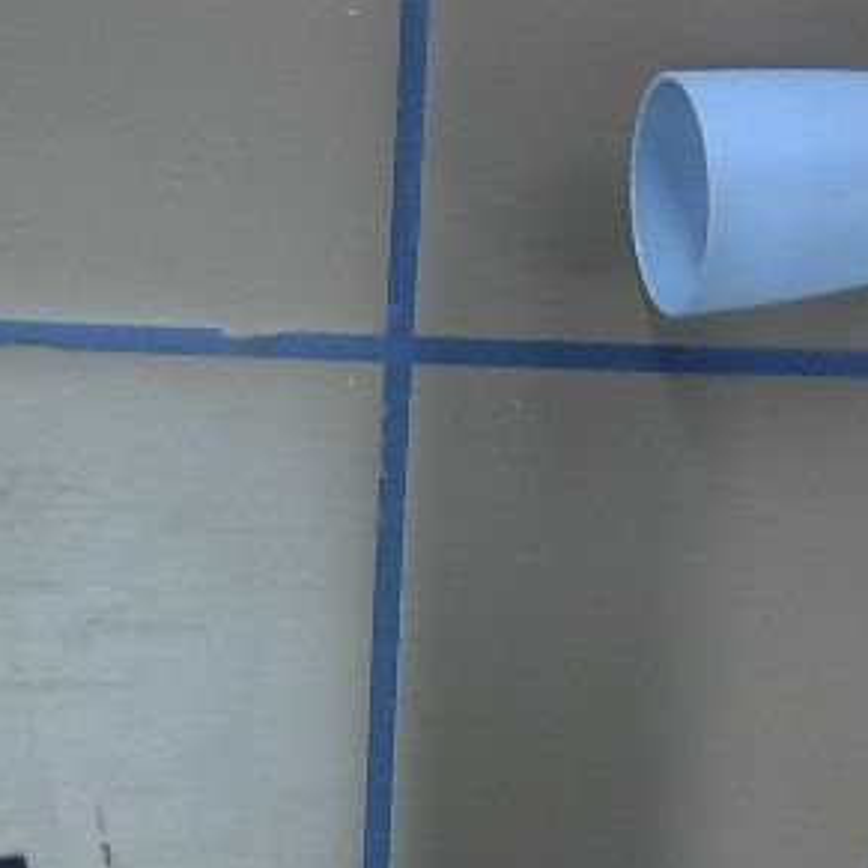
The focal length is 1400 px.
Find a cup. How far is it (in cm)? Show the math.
Position in the image: (780, 183)
Edges: (815, 70), (828, 290)
Size in the image = sqrt((828 - 815)^2 + (290 - 70)^2) = 220 px
True size: about 6.8 cm
Depth = focal length * true size / size in the image = 1400 * 6.8 / 220 = 43.3 cm
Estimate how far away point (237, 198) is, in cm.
49.0
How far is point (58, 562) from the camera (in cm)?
51.0
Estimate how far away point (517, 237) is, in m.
0.49
